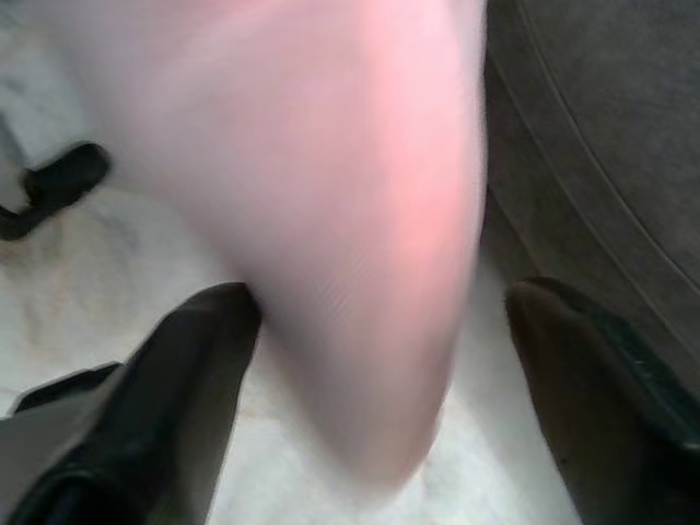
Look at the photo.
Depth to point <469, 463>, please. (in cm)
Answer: 72.2 cm.
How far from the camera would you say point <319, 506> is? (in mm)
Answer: 625 mm.
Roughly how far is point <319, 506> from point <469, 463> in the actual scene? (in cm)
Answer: 26.0 cm.
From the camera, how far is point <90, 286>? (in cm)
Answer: 64.2 cm.
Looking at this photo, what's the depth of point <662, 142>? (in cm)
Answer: 36.2 cm.
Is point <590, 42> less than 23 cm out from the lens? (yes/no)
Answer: No.
